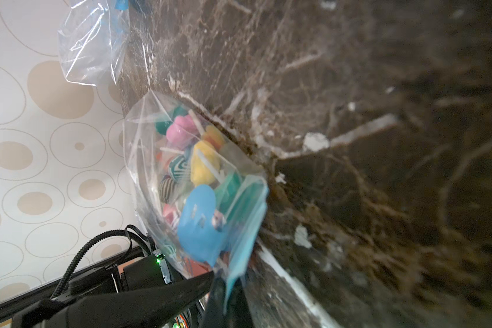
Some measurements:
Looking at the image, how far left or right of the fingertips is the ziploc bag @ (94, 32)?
Left: 14 cm.
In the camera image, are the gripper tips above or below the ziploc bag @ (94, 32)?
Below.
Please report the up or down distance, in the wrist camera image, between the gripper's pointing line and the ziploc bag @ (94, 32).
Up: 12 cm.
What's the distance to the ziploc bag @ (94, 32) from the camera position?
21 cm.
